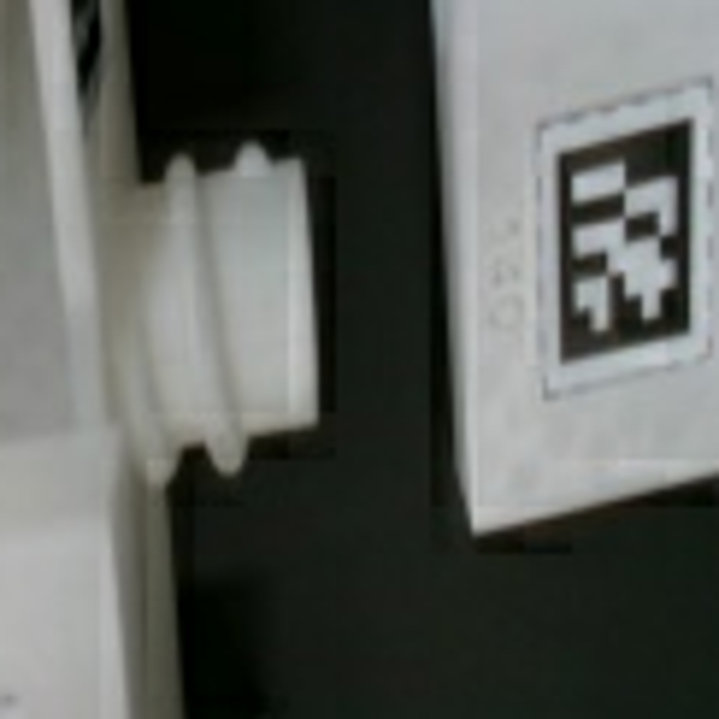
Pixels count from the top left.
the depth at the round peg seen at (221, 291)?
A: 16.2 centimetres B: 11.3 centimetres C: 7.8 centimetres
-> B: 11.3 centimetres
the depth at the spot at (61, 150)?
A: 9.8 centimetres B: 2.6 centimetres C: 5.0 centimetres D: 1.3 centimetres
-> A: 9.8 centimetres
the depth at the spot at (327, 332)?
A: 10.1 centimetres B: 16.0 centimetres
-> B: 16.0 centimetres
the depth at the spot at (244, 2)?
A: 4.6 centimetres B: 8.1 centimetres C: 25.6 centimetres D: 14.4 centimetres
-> D: 14.4 centimetres
